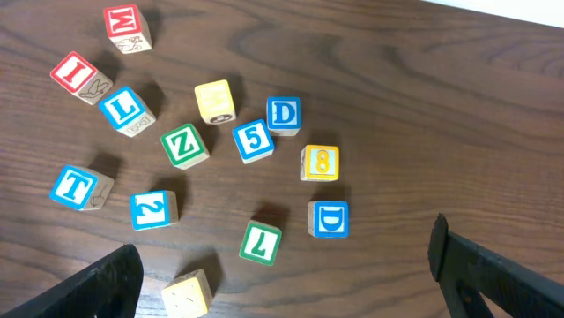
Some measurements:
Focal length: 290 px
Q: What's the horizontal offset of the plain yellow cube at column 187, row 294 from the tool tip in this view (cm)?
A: Left 7.6 cm.
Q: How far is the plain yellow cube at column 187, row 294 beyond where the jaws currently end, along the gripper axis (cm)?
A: About 9.3 cm.
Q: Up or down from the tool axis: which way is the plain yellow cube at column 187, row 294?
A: Down.
